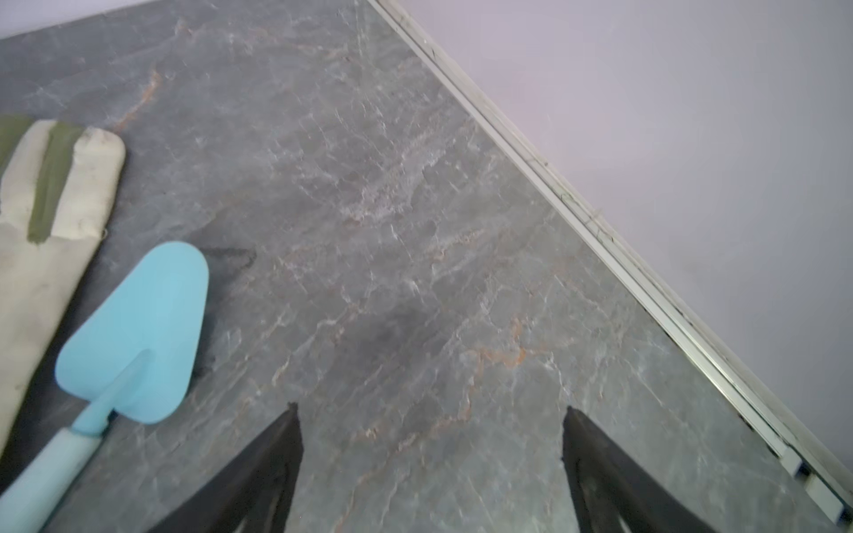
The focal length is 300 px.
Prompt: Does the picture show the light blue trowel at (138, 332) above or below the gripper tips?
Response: above

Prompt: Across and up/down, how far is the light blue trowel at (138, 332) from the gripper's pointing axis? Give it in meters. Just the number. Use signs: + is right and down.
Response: -0.160, 0.022

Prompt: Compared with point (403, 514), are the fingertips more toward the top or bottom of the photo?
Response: top

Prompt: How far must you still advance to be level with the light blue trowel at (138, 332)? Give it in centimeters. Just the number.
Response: 7.0

